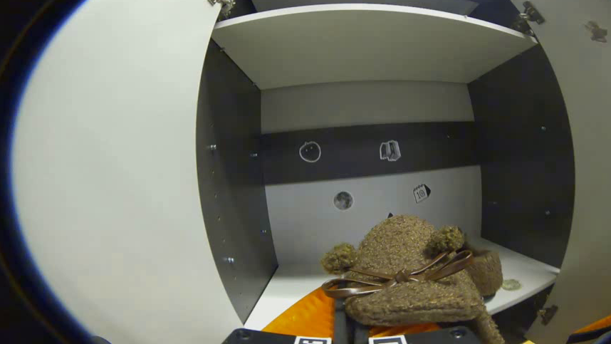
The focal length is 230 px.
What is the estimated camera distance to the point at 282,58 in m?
0.337

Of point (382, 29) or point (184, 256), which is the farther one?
point (382, 29)

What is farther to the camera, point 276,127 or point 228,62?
point 276,127

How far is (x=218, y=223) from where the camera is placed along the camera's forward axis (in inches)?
10.25

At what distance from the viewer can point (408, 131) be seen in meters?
0.435

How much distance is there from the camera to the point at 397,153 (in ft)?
1.438

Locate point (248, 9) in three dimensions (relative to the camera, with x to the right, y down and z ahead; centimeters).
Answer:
(-12.8, -33.6, 31.1)

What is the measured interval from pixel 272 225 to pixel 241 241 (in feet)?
0.525

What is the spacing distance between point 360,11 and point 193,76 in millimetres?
208

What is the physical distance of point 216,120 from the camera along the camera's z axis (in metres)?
0.279

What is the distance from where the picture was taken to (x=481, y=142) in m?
0.397

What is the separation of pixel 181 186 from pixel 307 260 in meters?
0.370

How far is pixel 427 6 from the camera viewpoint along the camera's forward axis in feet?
1.022

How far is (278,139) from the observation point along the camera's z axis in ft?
1.539

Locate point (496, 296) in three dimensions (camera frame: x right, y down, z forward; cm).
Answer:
(26.3, 21.4, 19.3)

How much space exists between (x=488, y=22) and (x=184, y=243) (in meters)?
0.476

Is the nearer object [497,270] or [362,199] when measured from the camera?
[497,270]
